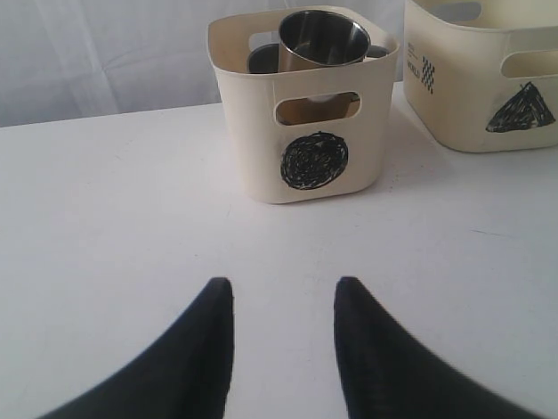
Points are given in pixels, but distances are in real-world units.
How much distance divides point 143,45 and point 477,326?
668mm

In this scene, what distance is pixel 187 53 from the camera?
75.6 cm

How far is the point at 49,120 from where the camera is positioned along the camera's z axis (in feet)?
2.634

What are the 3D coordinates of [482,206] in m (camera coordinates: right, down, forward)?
(0.219, -0.004, 0.477)

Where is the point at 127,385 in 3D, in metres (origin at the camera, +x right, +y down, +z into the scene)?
(-0.024, 0.028, 0.071)

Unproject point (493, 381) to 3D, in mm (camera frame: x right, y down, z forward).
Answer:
(148, 118, 312)

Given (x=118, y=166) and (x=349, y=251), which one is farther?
(x=118, y=166)

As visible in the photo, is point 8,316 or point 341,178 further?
point 341,178

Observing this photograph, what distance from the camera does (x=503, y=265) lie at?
15.83 inches

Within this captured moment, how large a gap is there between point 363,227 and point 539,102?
257mm

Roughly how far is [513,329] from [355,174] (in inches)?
8.52

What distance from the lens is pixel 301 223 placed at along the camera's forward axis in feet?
1.559

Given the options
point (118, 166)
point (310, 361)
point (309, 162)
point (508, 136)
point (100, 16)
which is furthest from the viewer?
point (100, 16)

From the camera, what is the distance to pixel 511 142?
0.538 m

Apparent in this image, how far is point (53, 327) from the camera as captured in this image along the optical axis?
1.240 feet

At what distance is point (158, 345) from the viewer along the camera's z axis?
0.275 ft

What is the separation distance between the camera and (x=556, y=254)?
0.408 meters

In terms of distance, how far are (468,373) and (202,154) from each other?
0.572 m

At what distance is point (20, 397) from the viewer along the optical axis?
1.066ft

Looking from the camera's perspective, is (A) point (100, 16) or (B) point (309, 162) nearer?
(B) point (309, 162)

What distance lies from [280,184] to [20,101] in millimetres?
576

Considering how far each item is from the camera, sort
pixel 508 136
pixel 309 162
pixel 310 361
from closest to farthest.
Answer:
pixel 310 361
pixel 309 162
pixel 508 136

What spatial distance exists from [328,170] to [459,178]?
0.544 feet
